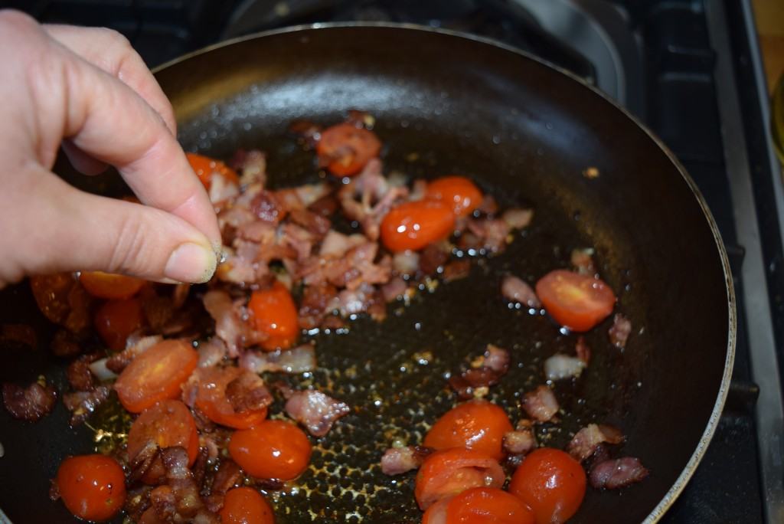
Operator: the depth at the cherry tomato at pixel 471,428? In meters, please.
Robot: 0.390 m
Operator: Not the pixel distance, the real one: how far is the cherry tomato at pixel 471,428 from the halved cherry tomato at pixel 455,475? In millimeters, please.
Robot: 21 mm
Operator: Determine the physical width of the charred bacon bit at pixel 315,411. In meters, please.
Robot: 0.016 m
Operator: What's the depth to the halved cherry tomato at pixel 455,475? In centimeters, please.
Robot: 37.5 cm
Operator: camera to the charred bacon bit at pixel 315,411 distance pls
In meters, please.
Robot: 0.401 m
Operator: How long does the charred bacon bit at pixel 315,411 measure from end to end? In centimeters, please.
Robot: 2.3 cm
